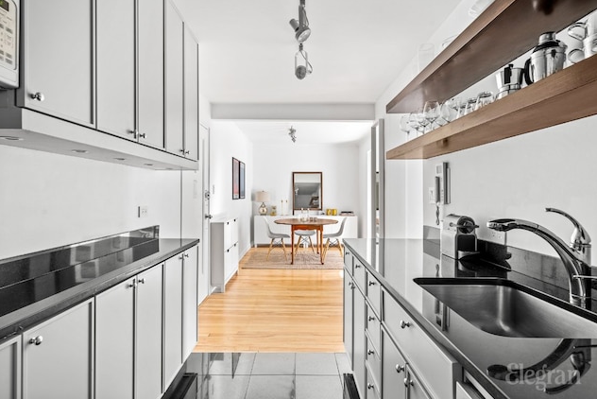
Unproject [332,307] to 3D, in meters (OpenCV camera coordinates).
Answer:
(0.37, 1.18, 4.15)

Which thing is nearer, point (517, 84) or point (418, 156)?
point (517, 84)

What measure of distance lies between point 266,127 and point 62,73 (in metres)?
5.54

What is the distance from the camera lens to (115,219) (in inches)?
90.2

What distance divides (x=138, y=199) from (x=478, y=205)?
2.14 m

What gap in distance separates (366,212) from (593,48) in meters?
7.29

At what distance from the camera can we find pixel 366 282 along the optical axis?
1.95m

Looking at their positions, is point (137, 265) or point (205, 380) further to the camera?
point (205, 380)

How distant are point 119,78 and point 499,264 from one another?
1953mm

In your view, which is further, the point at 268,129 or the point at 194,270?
the point at 268,129

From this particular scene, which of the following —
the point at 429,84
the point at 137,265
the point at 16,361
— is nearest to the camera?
the point at 16,361

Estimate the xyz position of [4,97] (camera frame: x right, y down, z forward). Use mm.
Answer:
(-837, -289, 1085)

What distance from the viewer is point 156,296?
6.49ft

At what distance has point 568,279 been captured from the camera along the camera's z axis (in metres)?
1.31

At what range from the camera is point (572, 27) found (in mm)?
1181

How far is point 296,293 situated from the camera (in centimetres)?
473

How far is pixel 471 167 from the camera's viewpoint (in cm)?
217

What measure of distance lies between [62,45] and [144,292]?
110 centimetres

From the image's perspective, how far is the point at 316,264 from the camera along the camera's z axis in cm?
658

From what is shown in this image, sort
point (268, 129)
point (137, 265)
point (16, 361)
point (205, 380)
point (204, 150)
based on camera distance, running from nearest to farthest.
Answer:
point (16, 361), point (137, 265), point (205, 380), point (204, 150), point (268, 129)

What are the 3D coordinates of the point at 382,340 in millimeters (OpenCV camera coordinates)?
(353, 597, 1613)

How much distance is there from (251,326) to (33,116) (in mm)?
2855

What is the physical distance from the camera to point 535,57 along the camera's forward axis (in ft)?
3.90
